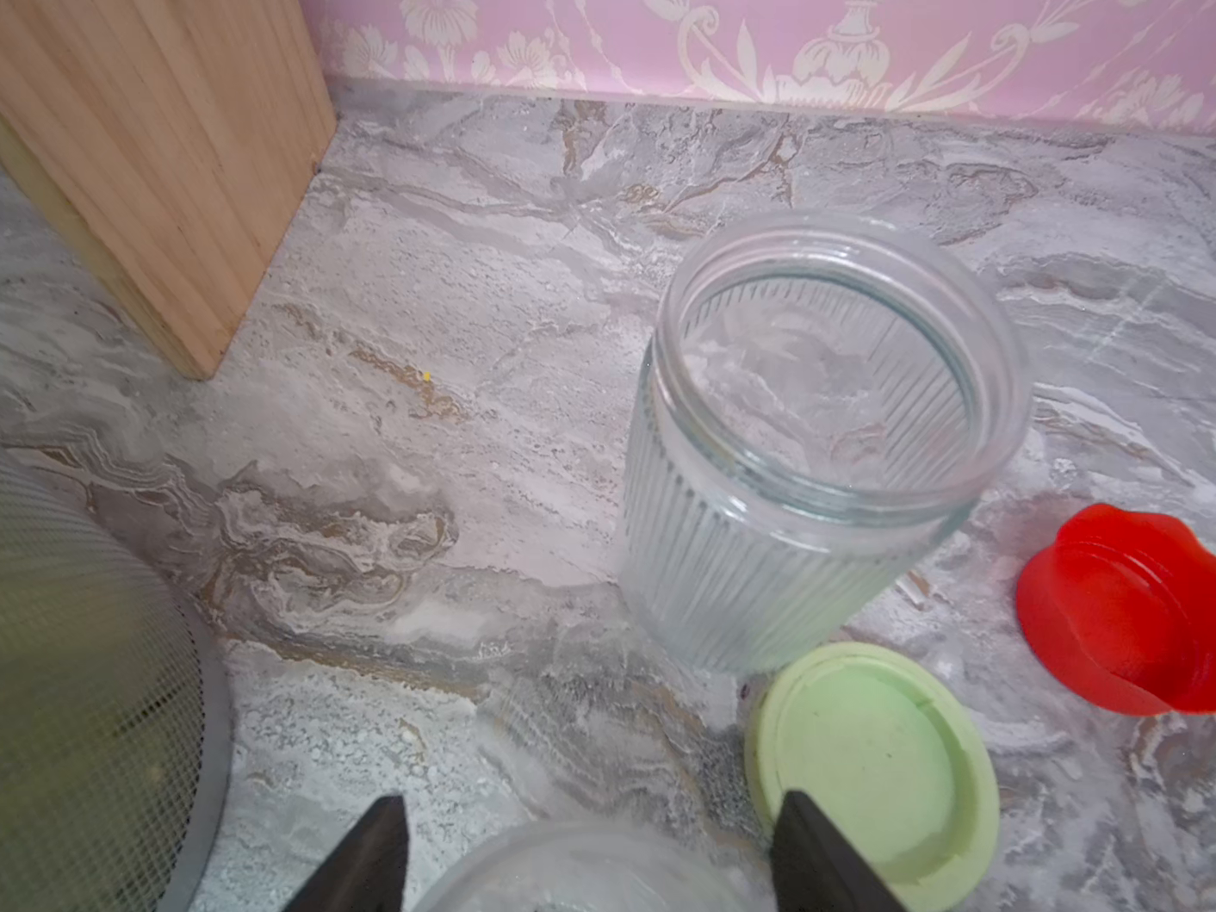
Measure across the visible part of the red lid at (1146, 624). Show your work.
True size: about 7.4 cm
Opposite edges: (1086, 699), (1207, 551)
Size in pixels = sqrt((1207 - 1086)^2 + (699 - 551)^2) = 191 px
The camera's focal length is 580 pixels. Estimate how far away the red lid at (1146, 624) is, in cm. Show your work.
Distance from the camera = focal length * true size / size in pixels = 580 * 7.4 / 191 = 22.5 cm
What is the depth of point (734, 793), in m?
0.203
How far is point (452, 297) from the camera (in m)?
0.306
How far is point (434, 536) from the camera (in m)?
0.244
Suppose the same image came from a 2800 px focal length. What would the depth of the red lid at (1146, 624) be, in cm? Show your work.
Distance from the camera = focal length * true size / size in pixels = 2800 * 7.4 / 191 = 108.5 cm
